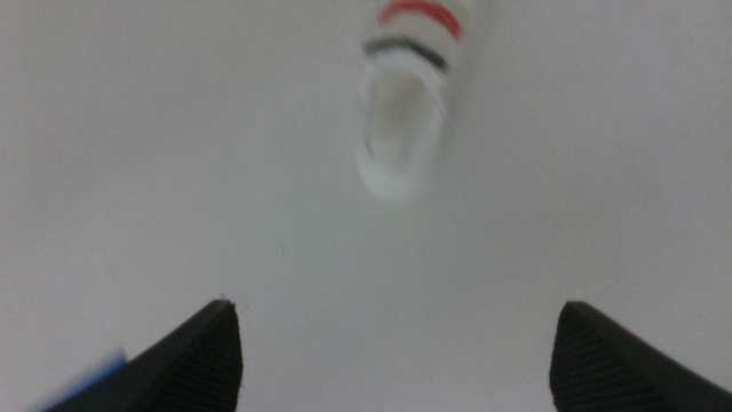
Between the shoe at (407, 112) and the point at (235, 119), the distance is 10.1cm.
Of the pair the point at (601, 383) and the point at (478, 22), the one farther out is the point at (478, 22).
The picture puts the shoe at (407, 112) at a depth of 28.0cm.
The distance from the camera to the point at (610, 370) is 9.4cm.
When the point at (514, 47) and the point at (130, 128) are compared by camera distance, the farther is the point at (130, 128).
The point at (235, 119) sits 30.2cm from the camera.
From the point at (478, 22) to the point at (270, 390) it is 23.1cm.
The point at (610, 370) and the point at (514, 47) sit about 21.1cm from each other.
